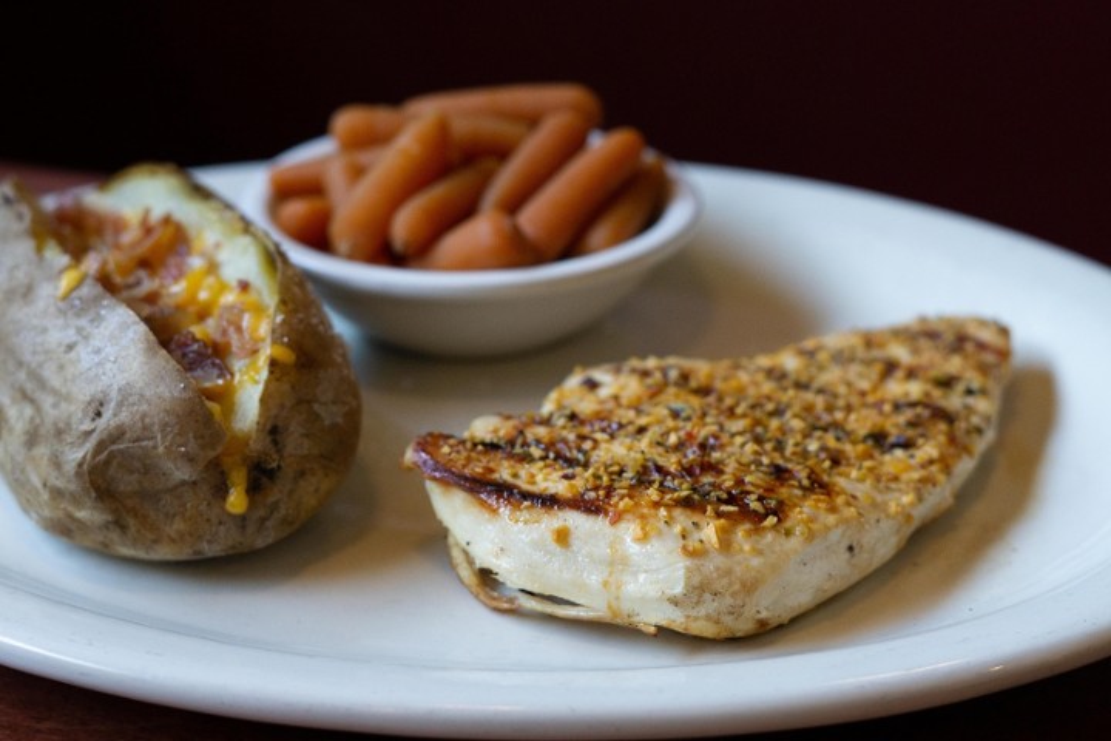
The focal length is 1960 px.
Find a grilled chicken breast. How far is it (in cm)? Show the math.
Location: (718, 479)
Endpoints: (449, 539), (996, 409)
Span in pixels = sqrt((996 - 449)^2 + (539 - 409)^2) = 562 px
Physical span: about 11.8 cm
Distance from the camera = focal length * physical span / span in pixels = 1960 * 11.8 / 562 = 41.2 cm
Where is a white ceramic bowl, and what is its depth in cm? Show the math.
Location: (479, 290)
Endpoints: (312, 281), (687, 240)
Span in pixels = sqrt((687 - 312)^2 + (281 - 240)^2) = 377 px
Physical span: about 9.7 cm
Distance from the camera = focal length * physical span / span in pixels = 1960 * 9.7 / 377 = 50.4 cm
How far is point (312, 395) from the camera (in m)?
0.424
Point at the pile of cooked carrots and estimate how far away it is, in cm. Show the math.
Location: (472, 181)
Endpoints: (272, 193), (664, 169)
Span in pixels = sqrt((664 - 272)^2 + (193 - 169)^2) = 393 px
Physical span: about 10.5 cm
Distance from the camera = focal length * physical span / span in pixels = 1960 * 10.5 / 393 = 52.4 cm
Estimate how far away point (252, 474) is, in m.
0.414
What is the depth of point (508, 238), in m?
0.497
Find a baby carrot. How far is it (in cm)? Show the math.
Location: (513, 101)
Endpoints: (401, 104), (601, 101)
Span in pixels = sqrt((601 - 401)^2 + (104 - 101)^2) = 200 px
Physical span: about 5.6 cm
Distance from the camera = focal length * physical span / span in pixels = 1960 * 5.6 / 200 = 54.9 cm
